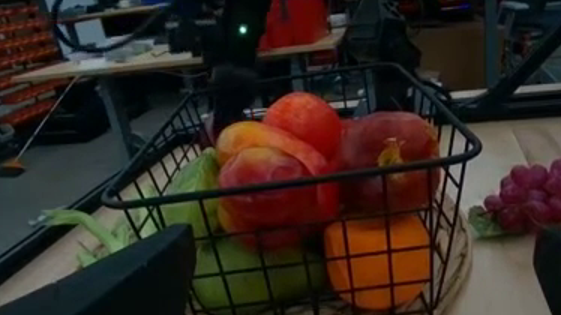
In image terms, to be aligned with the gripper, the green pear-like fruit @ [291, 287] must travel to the right.
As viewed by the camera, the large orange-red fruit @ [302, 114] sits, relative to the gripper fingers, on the left.
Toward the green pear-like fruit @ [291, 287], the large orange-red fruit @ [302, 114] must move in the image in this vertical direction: down.
